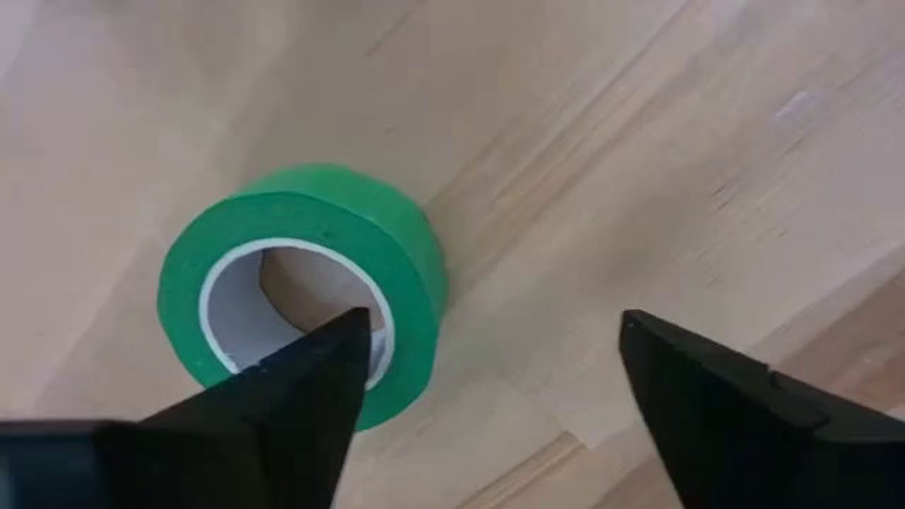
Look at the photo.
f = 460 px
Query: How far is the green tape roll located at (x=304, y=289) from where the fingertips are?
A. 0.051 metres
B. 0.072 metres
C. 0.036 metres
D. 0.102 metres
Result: A.
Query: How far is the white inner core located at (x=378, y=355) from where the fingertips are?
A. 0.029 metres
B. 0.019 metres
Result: A.
